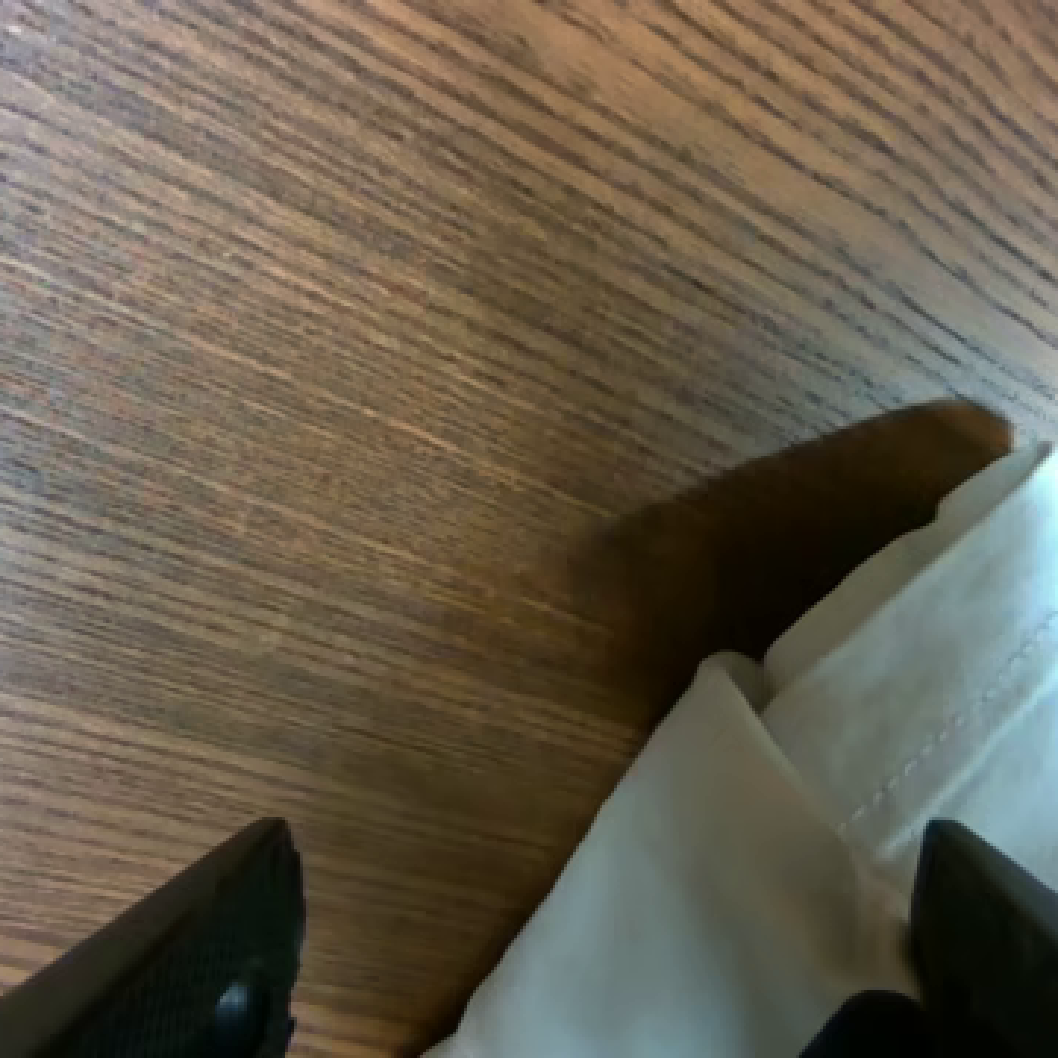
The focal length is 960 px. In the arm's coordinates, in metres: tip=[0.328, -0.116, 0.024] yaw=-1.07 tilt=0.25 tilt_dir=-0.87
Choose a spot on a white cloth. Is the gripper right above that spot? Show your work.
White cloth: at (983, 695)
Spot straight below the gripper: (542, 675)
Offset right in the image: about 0.051 m
Offset up in the image: about 0.005 m (measured parallel to the ground, though from here the point appears below the landing spot)
Image right, in the arm's axes = (cos(yaw), sin(yaw)) = (cos(-1.07), sin(-1.07)) = (0.480, -0.877)
Image up, in the arm's axes = (-sin(yaw), cos(yaw)) = (0.877, 0.480)
Move = offset right * image right + offset up * image up = 0.051 * (0.480, -0.877) + 0.005 * (0.877, 0.480) = (0.029, -0.042) m
Target = tip + move = (0.328, -0.116) + (0.029, -0.042) = (0.357, -0.158) m
Length of the move = sqrt(0.029^2 + (-0.042)^2) = 0.051 m
Lined up (within 0.02 m)? 0.051 >= 0.02, so no
